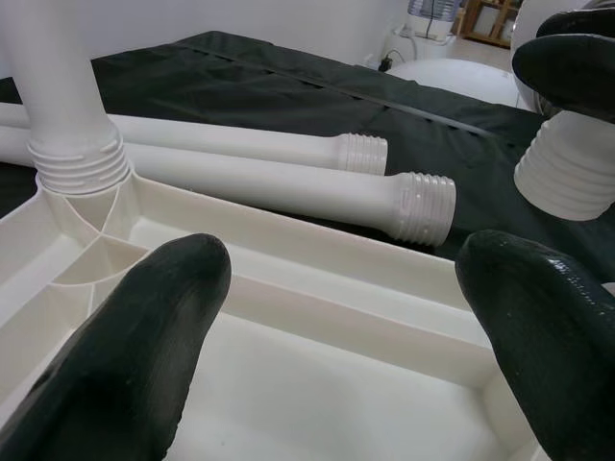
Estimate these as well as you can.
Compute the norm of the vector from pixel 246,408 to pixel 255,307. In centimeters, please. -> around 5.4 centimeters
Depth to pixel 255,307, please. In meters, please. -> around 0.215 meters
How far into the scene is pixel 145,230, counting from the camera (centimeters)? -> around 26.4 centimeters
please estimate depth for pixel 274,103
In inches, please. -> around 18.1 inches
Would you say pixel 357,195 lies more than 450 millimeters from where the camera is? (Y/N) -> N
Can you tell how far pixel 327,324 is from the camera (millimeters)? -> around 208 millimeters
